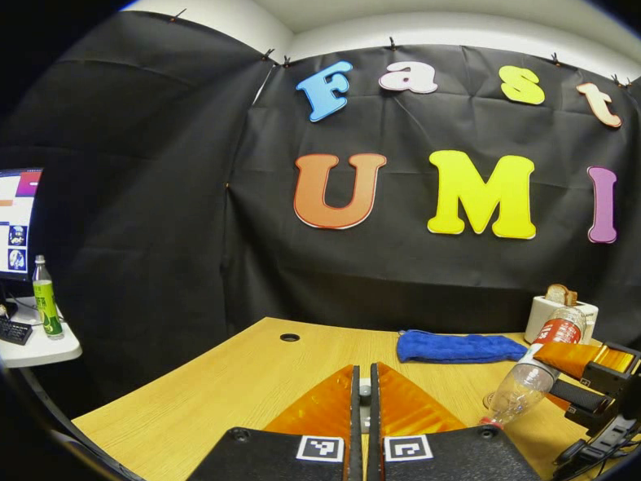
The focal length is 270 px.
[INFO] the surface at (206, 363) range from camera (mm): 452
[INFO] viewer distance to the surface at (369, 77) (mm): 841
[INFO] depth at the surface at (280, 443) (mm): 61
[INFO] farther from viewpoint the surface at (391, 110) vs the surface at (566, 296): surface at (391, 110)
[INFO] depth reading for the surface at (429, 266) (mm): 700
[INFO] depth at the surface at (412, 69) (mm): 771
